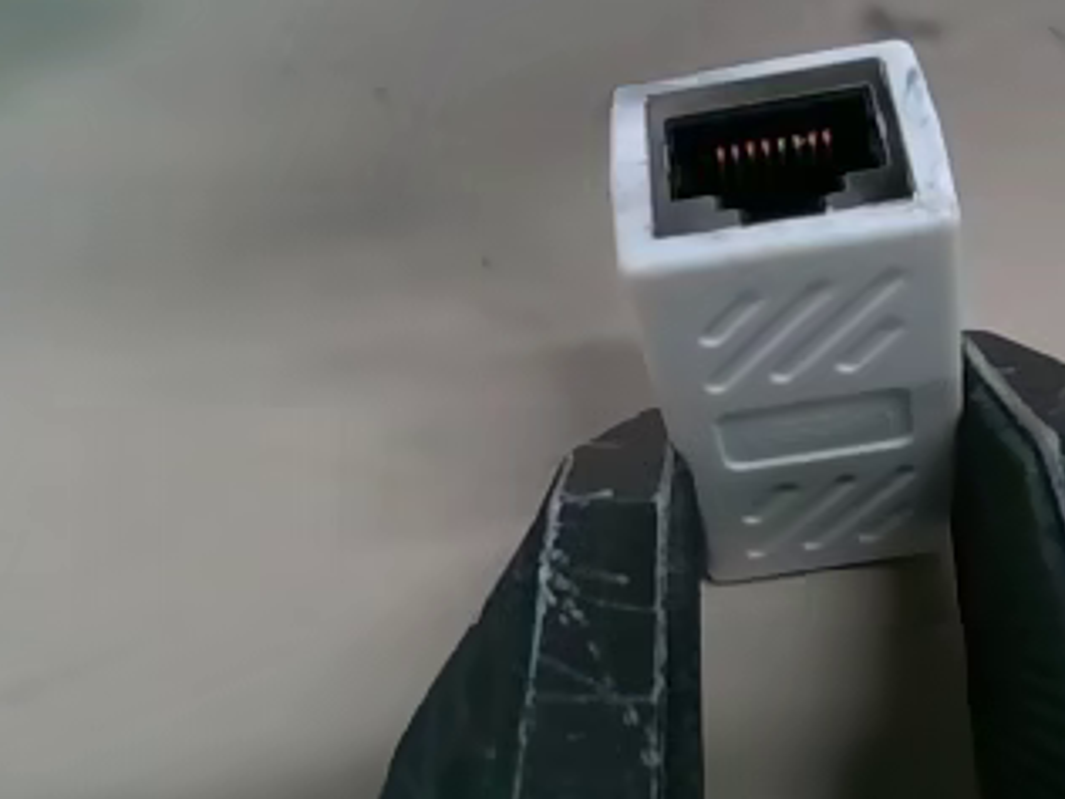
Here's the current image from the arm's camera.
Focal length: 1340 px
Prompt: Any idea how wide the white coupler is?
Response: 1.9cm.

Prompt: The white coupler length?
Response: 3.6cm.

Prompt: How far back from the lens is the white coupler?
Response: 8.2cm.

